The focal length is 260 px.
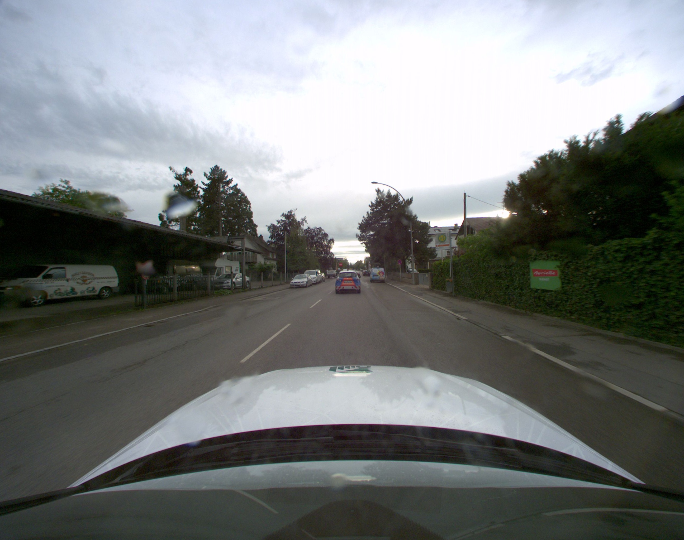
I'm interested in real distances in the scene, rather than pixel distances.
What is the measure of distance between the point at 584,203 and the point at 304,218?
5949cm

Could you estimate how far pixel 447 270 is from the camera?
15.1 meters

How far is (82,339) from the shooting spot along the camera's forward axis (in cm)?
679

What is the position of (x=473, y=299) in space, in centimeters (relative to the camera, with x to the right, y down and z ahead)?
(562, 139, 1141)

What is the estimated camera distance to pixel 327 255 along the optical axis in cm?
6803

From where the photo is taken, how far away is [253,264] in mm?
49064

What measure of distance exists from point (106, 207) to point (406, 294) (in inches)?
1902

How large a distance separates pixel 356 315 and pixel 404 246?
2813 centimetres

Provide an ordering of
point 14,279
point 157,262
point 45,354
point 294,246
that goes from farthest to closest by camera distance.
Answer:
point 294,246 → point 157,262 → point 14,279 → point 45,354

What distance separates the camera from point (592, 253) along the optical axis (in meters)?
5.73

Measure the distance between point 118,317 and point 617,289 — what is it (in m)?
14.8

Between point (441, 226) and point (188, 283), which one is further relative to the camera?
point (441, 226)

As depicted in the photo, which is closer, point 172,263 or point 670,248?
point 670,248

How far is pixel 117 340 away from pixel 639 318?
11689 mm

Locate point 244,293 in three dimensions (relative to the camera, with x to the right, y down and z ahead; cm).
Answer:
(-767, 187, 1922)

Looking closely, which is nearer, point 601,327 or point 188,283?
point 601,327

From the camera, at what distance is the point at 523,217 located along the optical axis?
26.1 feet

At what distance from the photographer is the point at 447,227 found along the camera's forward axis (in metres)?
68.1

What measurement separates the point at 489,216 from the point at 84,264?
65.6 feet

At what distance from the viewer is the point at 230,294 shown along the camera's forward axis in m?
18.1

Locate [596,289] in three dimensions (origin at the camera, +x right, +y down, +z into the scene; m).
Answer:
(5.54, 0.46, 5.68)

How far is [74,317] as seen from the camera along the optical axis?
935cm

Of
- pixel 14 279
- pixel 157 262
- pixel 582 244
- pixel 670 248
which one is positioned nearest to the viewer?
pixel 670 248
